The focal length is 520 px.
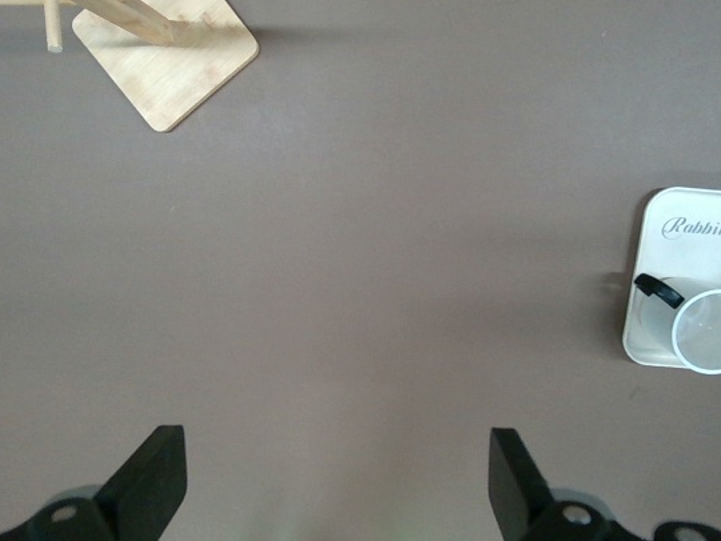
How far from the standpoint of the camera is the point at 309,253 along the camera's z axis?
641 millimetres

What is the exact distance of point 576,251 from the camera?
625 millimetres

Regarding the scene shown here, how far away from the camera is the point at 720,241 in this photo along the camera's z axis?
61.1 centimetres

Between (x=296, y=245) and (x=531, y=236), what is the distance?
0.29 m

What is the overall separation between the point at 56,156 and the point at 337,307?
0.39 metres

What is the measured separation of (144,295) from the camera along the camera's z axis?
66.2 centimetres

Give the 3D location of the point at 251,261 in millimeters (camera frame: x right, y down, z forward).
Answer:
(-136, -11, 647)

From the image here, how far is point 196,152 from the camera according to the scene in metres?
0.62

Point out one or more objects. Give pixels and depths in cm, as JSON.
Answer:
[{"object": "cup", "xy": [719, 333], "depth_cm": 61.5}]

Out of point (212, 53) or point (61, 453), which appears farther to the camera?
point (61, 453)

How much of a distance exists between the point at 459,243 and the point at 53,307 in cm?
52.4

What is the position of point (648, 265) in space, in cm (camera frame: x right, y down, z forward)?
(35.1, -0.6, 62.0)

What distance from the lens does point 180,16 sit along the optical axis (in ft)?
1.92

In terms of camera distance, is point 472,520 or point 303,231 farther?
point 472,520

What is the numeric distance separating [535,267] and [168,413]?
0.51 m

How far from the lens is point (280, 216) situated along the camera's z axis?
2.079ft

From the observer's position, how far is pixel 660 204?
604 mm

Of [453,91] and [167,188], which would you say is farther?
[167,188]
